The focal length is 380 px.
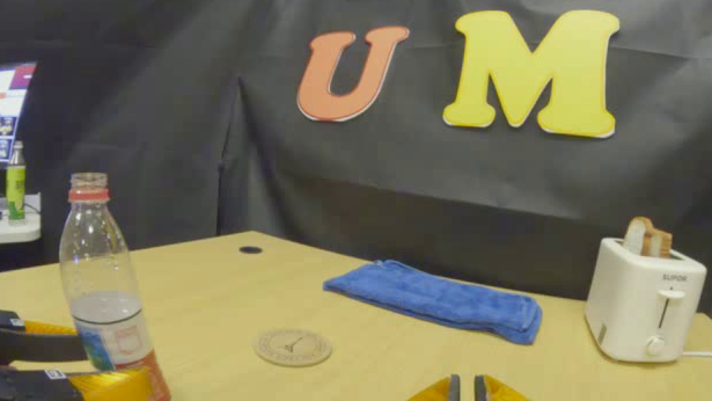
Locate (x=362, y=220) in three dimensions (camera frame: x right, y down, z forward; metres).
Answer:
(0.015, 0.053, 0.851)

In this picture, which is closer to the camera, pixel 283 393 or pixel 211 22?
pixel 283 393

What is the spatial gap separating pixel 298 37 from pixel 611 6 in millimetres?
882

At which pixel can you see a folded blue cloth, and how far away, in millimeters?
(435, 299), 564 millimeters

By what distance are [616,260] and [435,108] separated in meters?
0.516

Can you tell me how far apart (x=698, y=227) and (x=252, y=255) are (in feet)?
2.966

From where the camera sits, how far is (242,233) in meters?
1.013

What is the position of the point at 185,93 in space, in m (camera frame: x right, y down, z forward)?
(-0.559, -0.368, 1.029)

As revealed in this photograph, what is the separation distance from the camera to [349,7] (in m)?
0.971

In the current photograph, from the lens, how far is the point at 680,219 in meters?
0.446

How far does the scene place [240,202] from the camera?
1.125 m

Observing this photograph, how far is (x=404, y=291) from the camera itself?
590 millimetres

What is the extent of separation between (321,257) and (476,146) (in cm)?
43.9

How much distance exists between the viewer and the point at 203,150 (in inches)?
42.98

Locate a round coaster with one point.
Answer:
[293, 347]

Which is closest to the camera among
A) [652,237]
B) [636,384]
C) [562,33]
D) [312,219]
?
[636,384]

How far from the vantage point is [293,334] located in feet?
1.469

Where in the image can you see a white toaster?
(647, 299)

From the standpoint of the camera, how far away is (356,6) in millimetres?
954
